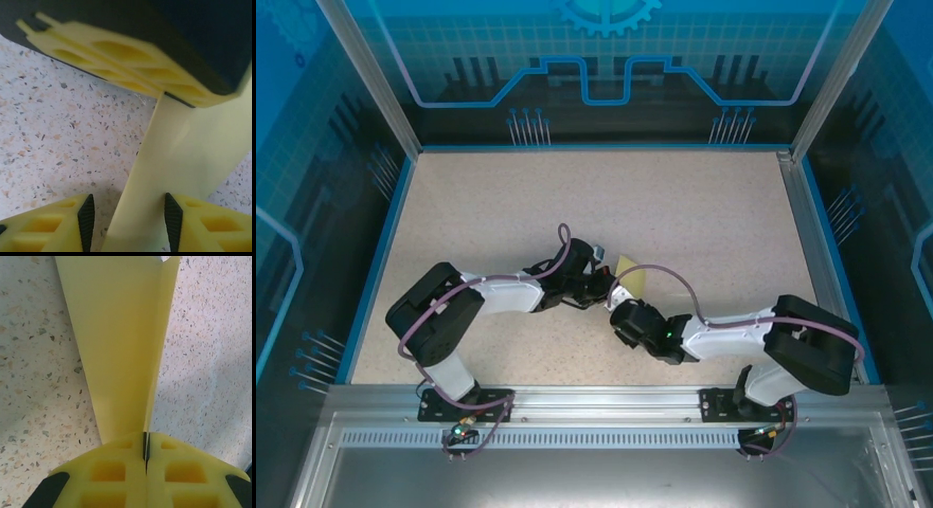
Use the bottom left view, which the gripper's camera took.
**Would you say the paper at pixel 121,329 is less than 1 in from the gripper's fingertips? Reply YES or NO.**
NO

